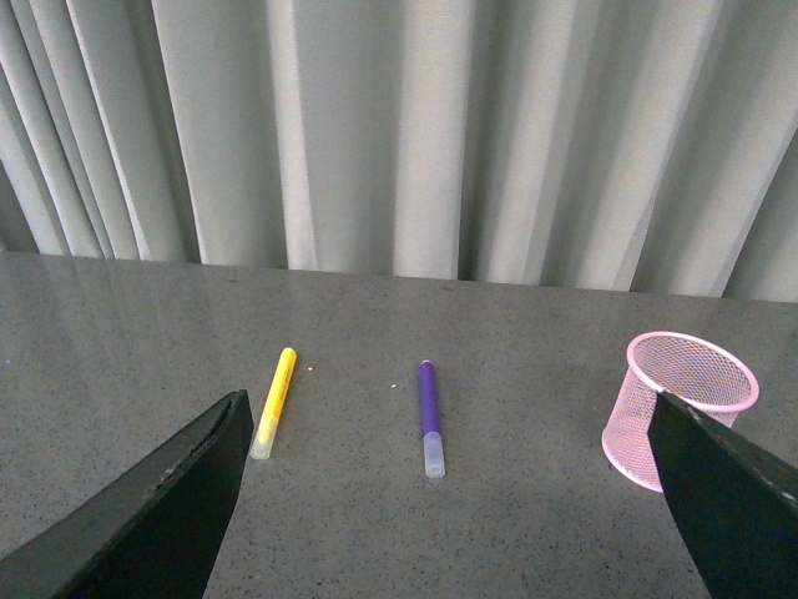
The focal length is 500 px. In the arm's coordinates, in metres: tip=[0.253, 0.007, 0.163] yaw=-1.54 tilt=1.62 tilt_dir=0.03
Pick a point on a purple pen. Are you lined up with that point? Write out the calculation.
Purple pen: pixel (429, 417)
Where the gripper would land if lowered straight down: below the picture
Offset right in the picture ≈ 0.026 m
Offset up in the picture ≈ 0.260 m
Picture right, in the arm's axes = (cos(yaw), sin(yaw)) = (cos(-1.54), sin(-1.54)) = (0.031, -1.000)
Picture up, in the arm's axes = (-sin(yaw), cos(yaw)) = (1.000, 0.031)
Move = offset right × picture right + offset up × picture up = 0.026 × (0.031, -1.000) + 0.260 × (1.000, 0.031) = (0.261, -0.018) m
Goal = tip + move = (0.253, 0.007) + (0.261, -0.018) = (0.514, -0.011) m
Distance to move = √(0.261² + (-0.018)²) = 0.262 m
Lined up (within 0.02 m)? 0.262 ≥ 0.02, so no
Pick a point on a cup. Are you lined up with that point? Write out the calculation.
Cup: pixel (632, 422)
Where the gripper would land if lowered straight down: below the picture
Offset right in the picture ≈ 0.180 m
Offset up in the picture ≈ 0.220 m
Picture right, in the arm's axes = (cos(yaw), sin(yaw)) = (cos(-1.54), sin(-1.54)) = (0.031, -1.000)
Picture up, in the arm's axes = (-sin(yaw), cos(yaw)) = (1.000, 0.031)
Move = offset right × picture right + offset up × picture up = 0.180 × (0.031, -1.000) + 0.220 × (1.000, 0.031) = (0.226, -0.173) m
Goal = tip + move = (0.253, 0.007) + (0.226, -0.173) = (0.479, -0.166) m
Distance to move = √(0.226² + (-0.173)²) = 0.285 m
Lined up (within 0.02 m)? 0.285 ≥ 0.02, so no
